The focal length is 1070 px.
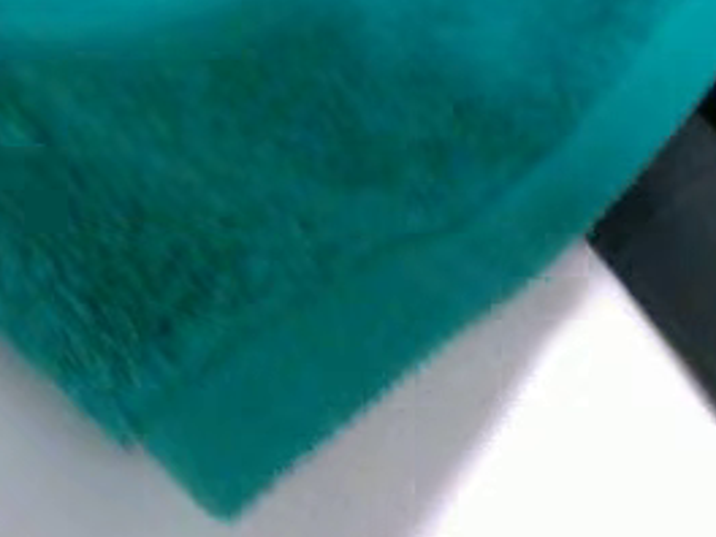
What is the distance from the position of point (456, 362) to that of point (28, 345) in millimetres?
78

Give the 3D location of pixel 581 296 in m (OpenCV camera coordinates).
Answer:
(0.048, 0.006, 0.227)

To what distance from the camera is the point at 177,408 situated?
6.37 inches

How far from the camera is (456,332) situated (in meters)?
0.198

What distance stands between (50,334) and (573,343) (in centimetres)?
10.7

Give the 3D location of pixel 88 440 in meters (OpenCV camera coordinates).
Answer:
(-0.037, 0.024, 0.153)

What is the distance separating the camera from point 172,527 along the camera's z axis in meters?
0.153

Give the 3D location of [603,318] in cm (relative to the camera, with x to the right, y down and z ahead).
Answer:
(5.2, 1.1, 22.7)

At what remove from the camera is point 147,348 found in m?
0.164

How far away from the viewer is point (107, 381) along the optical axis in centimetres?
15.9

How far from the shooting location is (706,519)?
0.692ft

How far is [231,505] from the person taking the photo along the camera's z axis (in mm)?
158

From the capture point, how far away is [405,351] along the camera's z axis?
0.615 ft

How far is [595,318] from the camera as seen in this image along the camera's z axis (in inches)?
8.87
